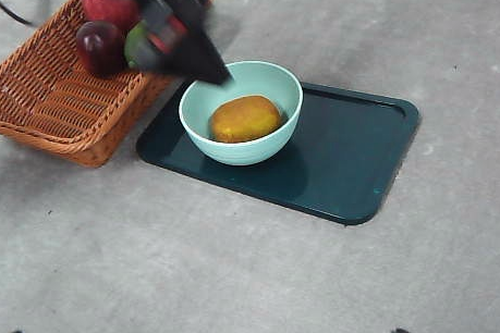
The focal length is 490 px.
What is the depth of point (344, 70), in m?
0.559
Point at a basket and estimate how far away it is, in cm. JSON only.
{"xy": [38, 99], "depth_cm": 61.2}
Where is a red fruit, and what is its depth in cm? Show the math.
Location: (98, 38)
Opposite edges: (78, 51), (123, 45)
Size in the image = sqrt((123 - 78)^2 + (51 - 45)^2) = 45 px
Real size: about 5.4 cm
Distance from the camera = focal length * real size / size in the image = 490 * 5.4 / 45 = 58.8 cm
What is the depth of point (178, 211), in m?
0.486
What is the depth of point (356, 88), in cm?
53.8
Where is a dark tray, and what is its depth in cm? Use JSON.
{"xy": [336, 169], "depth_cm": 47.5}
